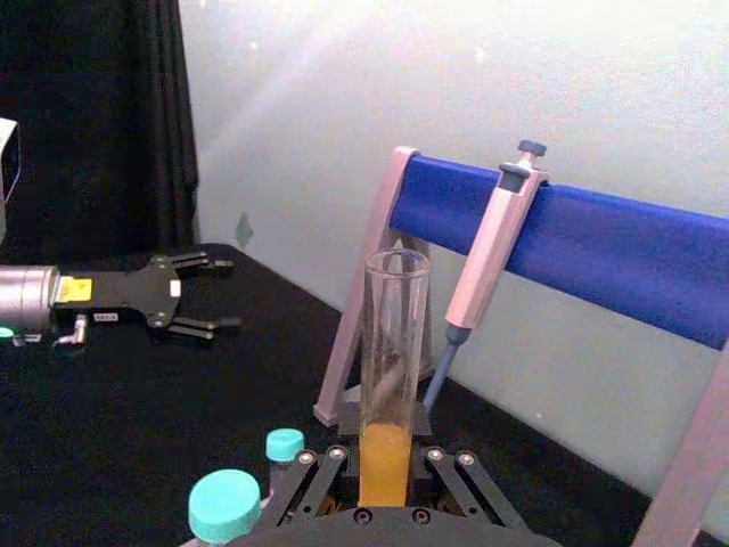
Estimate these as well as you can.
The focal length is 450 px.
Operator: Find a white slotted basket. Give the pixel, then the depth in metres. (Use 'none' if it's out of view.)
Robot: none
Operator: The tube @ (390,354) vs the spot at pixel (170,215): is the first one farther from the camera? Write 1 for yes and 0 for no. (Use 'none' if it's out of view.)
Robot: 0
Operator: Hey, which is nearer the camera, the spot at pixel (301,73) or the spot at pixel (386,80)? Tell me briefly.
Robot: The spot at pixel (386,80), by the look of it.
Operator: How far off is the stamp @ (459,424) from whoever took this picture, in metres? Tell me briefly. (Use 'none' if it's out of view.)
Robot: none
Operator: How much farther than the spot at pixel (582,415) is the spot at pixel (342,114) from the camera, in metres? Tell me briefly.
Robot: Close to 0.169 meters.
